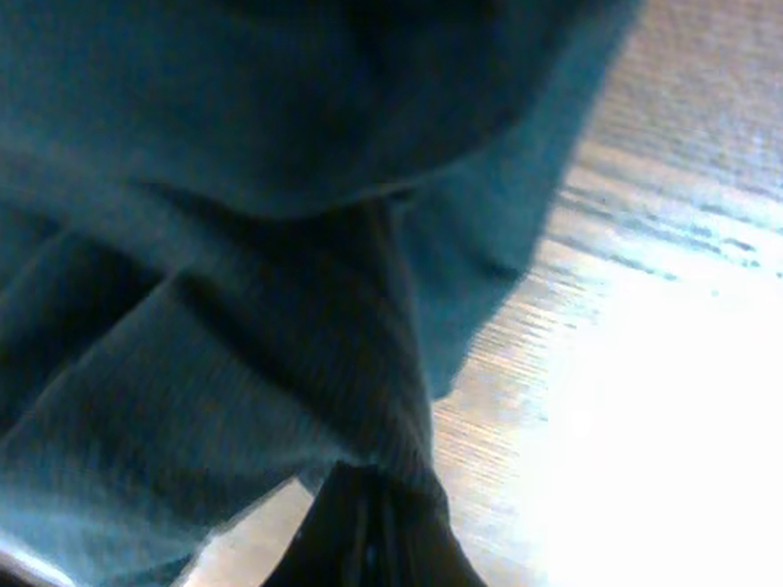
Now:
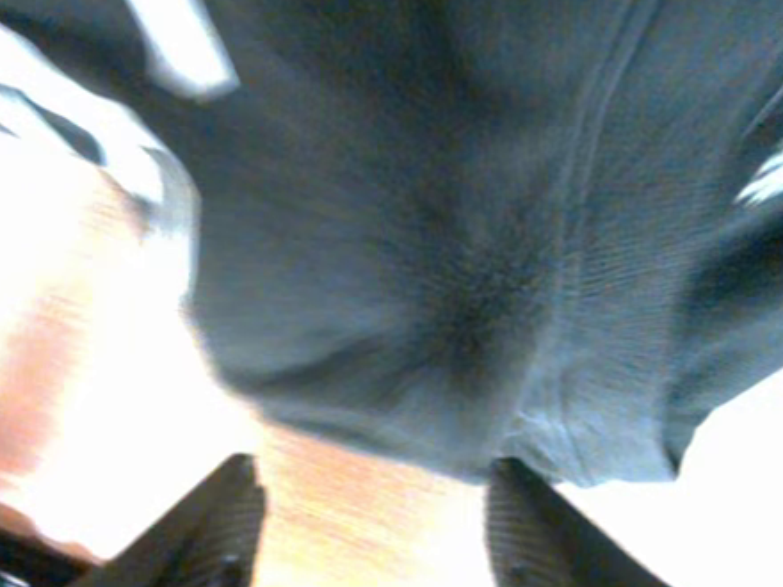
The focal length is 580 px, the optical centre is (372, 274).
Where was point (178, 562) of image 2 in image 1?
on the gripper
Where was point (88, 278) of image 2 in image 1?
hidden
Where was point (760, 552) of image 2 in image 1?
[612, 566]
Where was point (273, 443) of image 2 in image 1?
hidden
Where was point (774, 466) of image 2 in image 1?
[610, 476]
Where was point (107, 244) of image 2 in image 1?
hidden
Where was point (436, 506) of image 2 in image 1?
hidden
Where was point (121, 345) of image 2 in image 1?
hidden
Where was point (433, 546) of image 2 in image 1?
hidden
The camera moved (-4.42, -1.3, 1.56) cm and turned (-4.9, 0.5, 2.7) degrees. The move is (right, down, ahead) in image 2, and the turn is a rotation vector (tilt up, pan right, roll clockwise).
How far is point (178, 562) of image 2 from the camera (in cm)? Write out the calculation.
Match in image 1: it moves with the camera, so can't triangulate
Depth by eye: about 6.0 cm
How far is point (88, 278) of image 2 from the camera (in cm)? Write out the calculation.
Match in image 1: hidden, so can't triangulate
Depth by eye: about 21.6 cm
